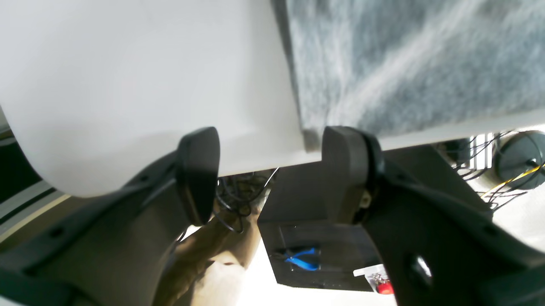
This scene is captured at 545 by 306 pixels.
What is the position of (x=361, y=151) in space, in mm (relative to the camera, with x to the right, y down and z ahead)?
(29, -1, 78)

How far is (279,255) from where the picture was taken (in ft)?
1.942

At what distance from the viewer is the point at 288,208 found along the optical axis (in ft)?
1.900

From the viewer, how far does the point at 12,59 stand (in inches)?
6.77

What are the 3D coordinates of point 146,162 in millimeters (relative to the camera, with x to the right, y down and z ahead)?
(-104, 6, 185)

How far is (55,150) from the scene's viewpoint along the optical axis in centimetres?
20.2

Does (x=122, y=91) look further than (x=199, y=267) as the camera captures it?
No

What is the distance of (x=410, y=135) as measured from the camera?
0.416 feet

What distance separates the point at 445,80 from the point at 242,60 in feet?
0.348

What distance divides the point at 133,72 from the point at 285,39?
0.345 ft

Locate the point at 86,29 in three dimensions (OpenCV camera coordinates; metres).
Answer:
(-0.125, -0.083, 0.150)

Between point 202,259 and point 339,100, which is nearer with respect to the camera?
point 339,100

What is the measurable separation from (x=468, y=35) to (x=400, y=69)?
0.030 meters

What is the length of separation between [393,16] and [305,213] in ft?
1.590

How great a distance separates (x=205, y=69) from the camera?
14.1 centimetres

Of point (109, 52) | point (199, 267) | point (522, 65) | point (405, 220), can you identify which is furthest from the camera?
point (199, 267)

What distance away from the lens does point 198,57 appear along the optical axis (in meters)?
0.139

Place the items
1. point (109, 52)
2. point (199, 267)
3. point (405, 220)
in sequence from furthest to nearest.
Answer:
1. point (199, 267)
2. point (109, 52)
3. point (405, 220)

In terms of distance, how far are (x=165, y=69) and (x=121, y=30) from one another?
0.117 ft

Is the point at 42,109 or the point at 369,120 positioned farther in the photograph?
the point at 42,109

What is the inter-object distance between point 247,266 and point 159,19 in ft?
2.405

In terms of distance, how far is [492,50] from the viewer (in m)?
0.103

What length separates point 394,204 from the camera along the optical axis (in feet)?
0.239
